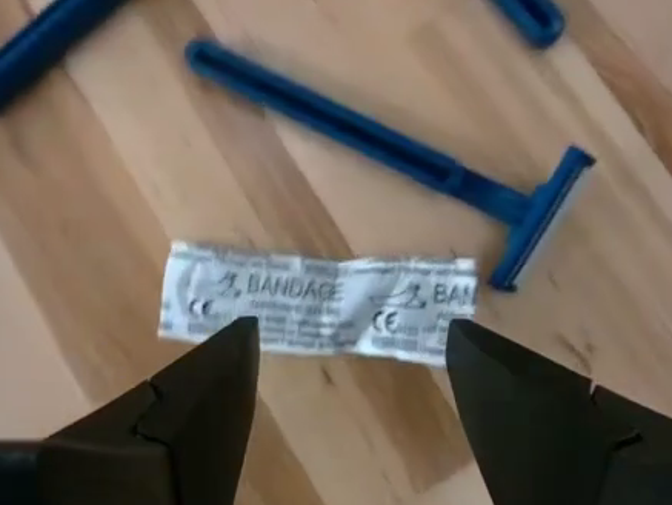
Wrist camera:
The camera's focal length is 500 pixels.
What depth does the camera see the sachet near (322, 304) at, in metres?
It's about 0.140 metres away.

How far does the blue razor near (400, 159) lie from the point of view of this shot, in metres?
It's about 0.140 metres away.

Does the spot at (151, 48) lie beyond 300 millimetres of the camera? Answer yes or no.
No.

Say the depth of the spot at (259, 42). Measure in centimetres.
Approximately 15.1 centimetres.

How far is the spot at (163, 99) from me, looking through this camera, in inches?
Depth: 5.8 inches.

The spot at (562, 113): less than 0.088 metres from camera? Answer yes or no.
No.

